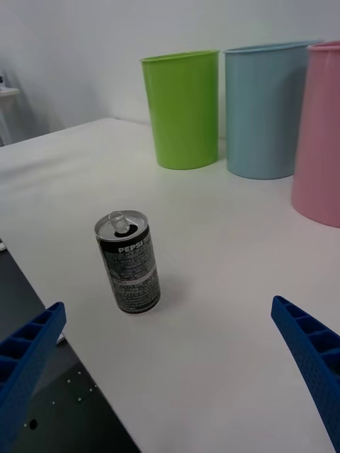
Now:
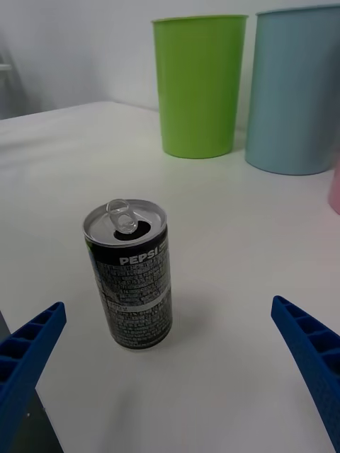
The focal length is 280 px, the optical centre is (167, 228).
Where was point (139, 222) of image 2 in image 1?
[130, 225]
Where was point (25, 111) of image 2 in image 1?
[33, 129]
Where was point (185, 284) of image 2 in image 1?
[171, 270]
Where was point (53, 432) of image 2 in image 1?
[82, 363]
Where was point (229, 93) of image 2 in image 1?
[209, 113]
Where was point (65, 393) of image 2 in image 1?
[88, 342]
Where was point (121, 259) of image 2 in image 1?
[119, 249]
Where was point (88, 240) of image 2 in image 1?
[98, 238]
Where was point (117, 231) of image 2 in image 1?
[116, 232]
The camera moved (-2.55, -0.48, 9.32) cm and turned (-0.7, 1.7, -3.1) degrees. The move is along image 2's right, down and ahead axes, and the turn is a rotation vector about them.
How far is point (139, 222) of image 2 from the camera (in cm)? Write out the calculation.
Match in image 1: (130, 225)
Lens distortion: small
Without the rotation = (130, 225) rotated by (0.7, -1.7, 3.1) degrees = (122, 219)
Parallax in x = 122 - 139 = -17 px
Pixels from centre = 122 - 167 = -45 px
Depth = (focal length × move right - pixels from centre × move ahead) / parallax = (280 × (-2.55) - (-45) × 9.32) / (-17) = (-714 - (-419.4)) / (-17) = -294.6 / (-17) = 17.3 cm
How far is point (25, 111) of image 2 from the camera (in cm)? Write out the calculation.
Match in image 1: (33, 129)
Lens distortion: small
Without the rotation = (33, 129) rotated by (0.7, -1.7, 3.1) degrees = (28, 116)
Parallax in y = 116 - 111 = 5 px, too small to triangulate
Estimated depth ≈ 188.8 cm
